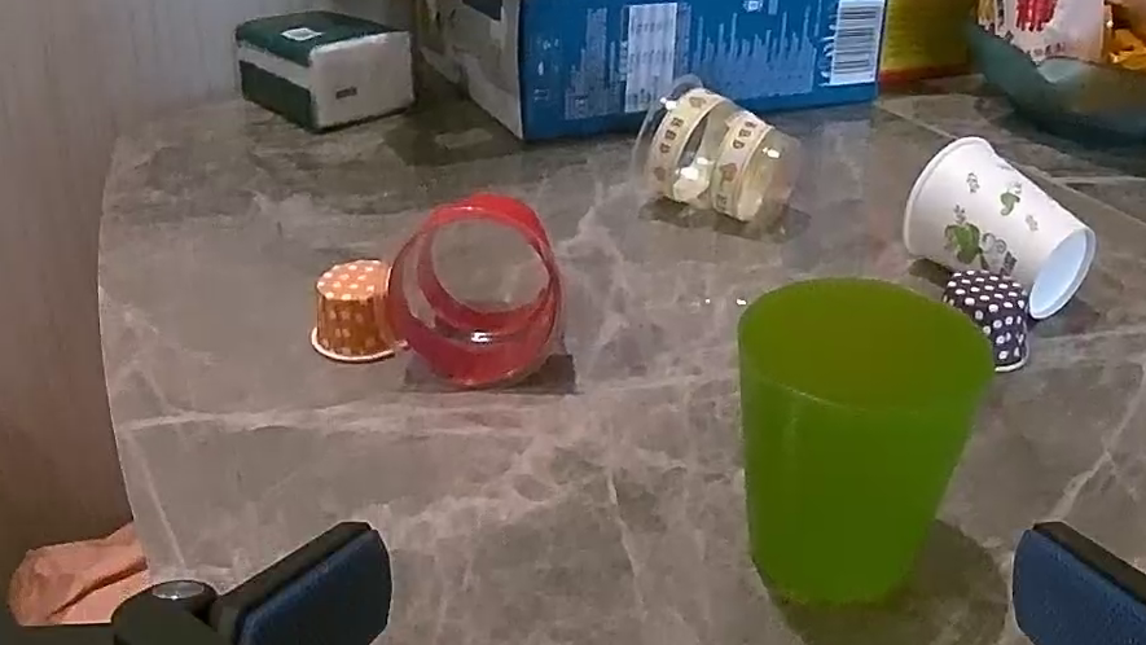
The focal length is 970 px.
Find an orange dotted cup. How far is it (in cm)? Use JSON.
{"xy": [350, 329], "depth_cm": 38.1}
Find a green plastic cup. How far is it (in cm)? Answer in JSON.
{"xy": [861, 376], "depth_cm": 28.2}
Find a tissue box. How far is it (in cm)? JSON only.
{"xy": [321, 71], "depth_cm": 61.3}
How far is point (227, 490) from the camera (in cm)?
30.8
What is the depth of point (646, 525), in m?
0.31
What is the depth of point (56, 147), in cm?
64.1
